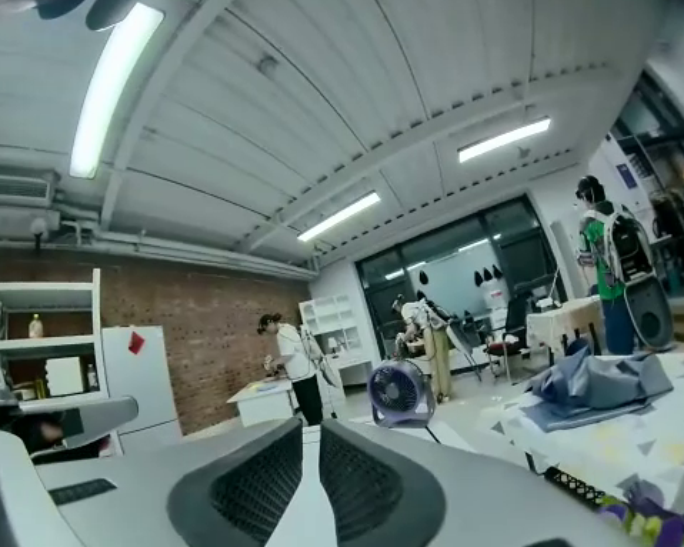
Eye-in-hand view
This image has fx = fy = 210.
Input: I'd like to know the distance between the surface at <314, 123> and the surface at <373, 257>. Answer in metres.
Output: 2.99
Input: Let me know the depth of the surface at <373, 257>. Answer in metres.
Output: 4.47
Input: Looking at this photo, would you say the surface at <293, 112> is nearer to the camera than the surface at <124, 357>?
Output: No.
Input: Work out which of the surface at <169, 129> and the surface at <263, 346> is closer to the camera.
Output: surface at <169, 129>
Input: please estimate depth for the surface at <446, 283>
Answer in metres.
Output: 3.87
Input: Taking 1 meter as the threshold, is the surface at <314, 123> beyond it from the camera?
Output: Yes.
